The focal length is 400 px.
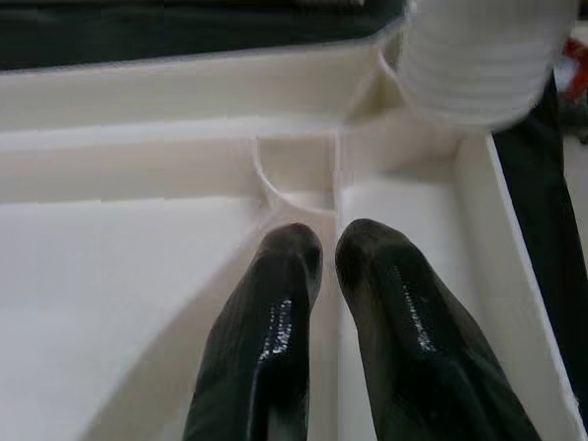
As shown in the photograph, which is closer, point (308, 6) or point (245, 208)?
point (245, 208)

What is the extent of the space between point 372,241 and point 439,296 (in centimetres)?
2.0

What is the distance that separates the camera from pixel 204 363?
0.063m

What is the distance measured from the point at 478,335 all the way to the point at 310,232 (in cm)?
4.4

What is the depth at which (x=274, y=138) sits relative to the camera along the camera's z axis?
15.9 cm

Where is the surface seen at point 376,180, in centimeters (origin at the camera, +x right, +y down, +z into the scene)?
(3.5, -1.7, 17.0)

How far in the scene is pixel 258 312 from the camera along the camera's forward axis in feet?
0.209

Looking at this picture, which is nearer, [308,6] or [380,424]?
[380,424]

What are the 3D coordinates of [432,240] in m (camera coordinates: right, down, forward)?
(0.053, 0.008, 0.151)

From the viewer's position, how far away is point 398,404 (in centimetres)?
6.2

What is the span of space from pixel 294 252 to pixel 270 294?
15 millimetres

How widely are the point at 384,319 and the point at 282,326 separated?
0.056ft

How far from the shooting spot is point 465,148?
0.530 ft

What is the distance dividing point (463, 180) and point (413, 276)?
0.355 feet

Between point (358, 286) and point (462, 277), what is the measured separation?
0.074 m

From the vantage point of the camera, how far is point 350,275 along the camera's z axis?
90 mm

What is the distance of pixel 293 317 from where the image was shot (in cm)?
6.4

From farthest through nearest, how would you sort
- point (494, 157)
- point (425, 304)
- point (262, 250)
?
1. point (494, 157)
2. point (262, 250)
3. point (425, 304)

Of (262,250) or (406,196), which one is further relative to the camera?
(406,196)

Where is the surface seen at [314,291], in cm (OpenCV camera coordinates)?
(0.4, 1.5, 8.6)

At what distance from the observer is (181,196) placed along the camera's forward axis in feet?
0.576

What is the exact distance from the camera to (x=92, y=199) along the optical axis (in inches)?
7.19

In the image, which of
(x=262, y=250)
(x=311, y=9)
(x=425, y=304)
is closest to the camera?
(x=425, y=304)
